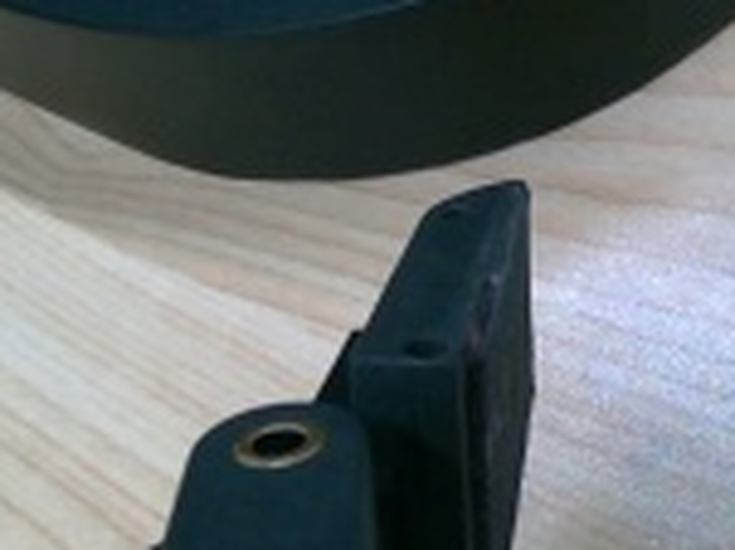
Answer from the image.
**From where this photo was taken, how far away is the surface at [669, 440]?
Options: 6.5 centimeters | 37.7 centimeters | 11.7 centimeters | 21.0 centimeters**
11.7 centimeters

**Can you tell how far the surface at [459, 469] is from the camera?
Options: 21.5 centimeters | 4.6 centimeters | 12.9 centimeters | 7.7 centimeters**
7.7 centimeters

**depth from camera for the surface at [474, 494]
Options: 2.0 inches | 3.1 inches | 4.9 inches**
3.1 inches

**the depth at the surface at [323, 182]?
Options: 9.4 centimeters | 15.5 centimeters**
15.5 centimeters

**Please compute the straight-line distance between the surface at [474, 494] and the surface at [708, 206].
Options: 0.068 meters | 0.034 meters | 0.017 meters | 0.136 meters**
0.068 meters

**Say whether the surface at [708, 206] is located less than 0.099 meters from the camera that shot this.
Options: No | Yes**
No

